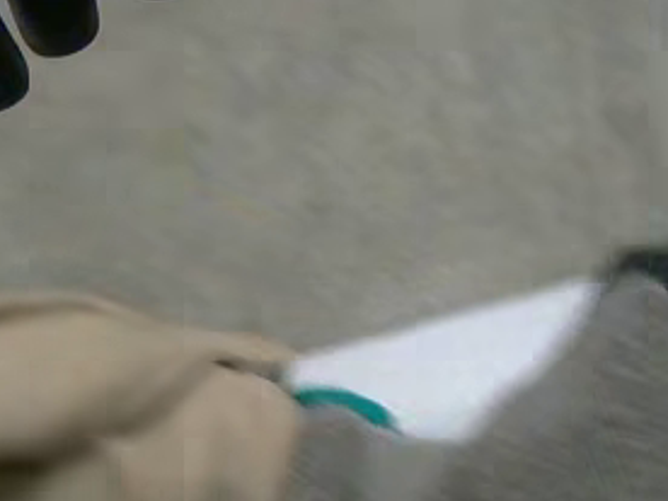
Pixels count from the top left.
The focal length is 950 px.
<question>Tell me the distance between the camera and the spot at pixel (114, 257).</question>
<answer>approx. 26in</answer>
<question>Say how far the spot at pixel (257, 427) is from the spot at pixel (366, 78).</question>
<answer>approx. 15in</answer>
<question>At what distance from the camera does the spot at pixel (586, 248) appear?</question>
<answer>approx. 28in</answer>
<question>Who's closer to the camera, the spot at pixel (330, 44) or the spot at pixel (257, 427)?</question>
<answer>the spot at pixel (257, 427)</answer>
<question>Judge whether the spot at pixel (160, 202) lies more than 60in away from the camera. Yes or no?</question>
<answer>no</answer>
<question>Distance between the spot at pixel (114, 257) and the spot at pixel (160, 202) please</question>
<answer>approx. 2in</answer>
